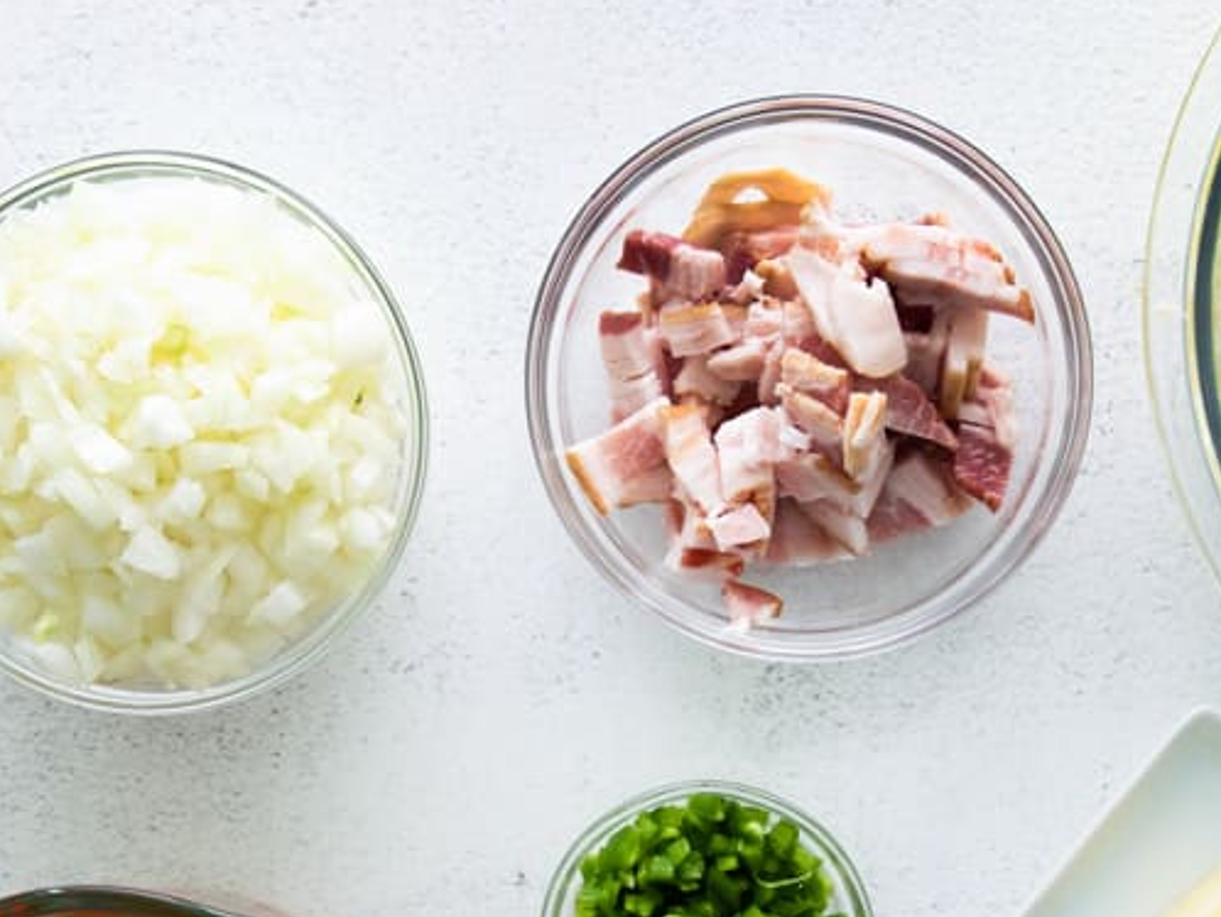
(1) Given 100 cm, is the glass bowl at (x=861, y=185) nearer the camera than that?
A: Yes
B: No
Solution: A
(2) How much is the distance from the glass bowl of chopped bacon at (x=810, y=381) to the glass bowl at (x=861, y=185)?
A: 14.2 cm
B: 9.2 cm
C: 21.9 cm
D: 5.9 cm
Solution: D
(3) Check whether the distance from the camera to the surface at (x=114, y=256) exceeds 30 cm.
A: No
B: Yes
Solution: B
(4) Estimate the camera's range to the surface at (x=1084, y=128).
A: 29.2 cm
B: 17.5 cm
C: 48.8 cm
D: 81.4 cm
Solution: C
